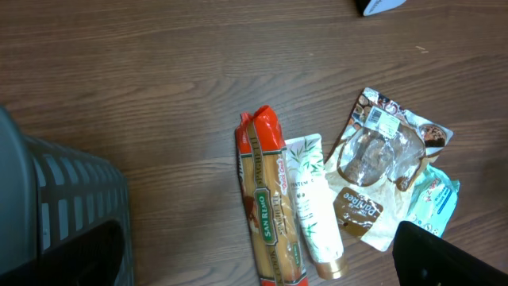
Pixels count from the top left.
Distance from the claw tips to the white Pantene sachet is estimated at 28.3 cm.
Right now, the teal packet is 44.4 cm from the gripper tips.
